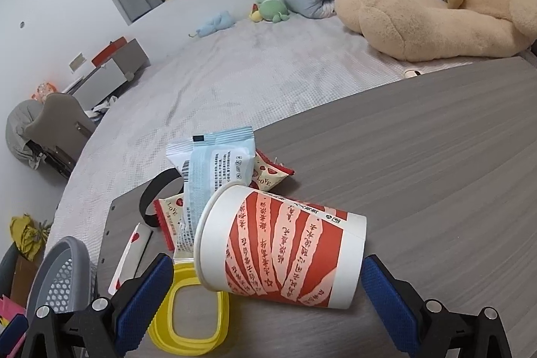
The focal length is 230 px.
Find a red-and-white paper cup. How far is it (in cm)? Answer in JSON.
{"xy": [283, 252], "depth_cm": 10.4}
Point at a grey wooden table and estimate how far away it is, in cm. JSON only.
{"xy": [439, 171], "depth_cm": 15.2}
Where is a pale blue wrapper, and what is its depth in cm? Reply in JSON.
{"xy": [214, 175], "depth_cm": 15.2}
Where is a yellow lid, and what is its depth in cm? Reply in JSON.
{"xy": [191, 320], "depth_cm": 15.4}
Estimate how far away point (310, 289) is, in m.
0.101
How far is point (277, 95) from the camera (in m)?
0.485
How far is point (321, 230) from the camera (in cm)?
10.6
